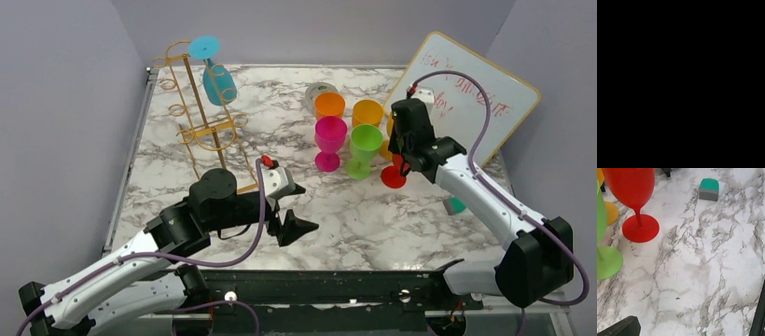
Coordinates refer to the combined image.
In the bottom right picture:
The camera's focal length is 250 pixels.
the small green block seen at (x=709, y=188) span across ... 4.5 cm
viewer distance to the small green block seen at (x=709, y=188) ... 56.4 cm
